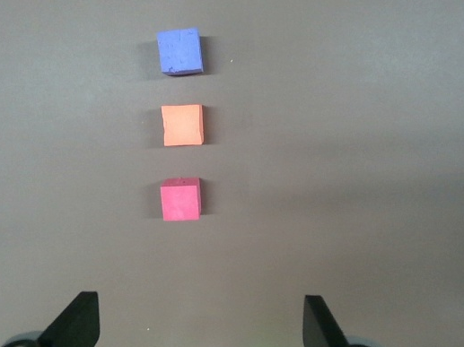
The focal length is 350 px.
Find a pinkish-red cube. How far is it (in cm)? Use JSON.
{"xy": [180, 200], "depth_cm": 57.1}
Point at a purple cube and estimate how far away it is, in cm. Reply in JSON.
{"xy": [180, 51], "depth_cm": 51.5}
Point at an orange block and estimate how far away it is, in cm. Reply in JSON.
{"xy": [182, 125], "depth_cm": 54.1}
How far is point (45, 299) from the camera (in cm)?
66.7
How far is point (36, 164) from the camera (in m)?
0.610
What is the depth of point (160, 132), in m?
0.602
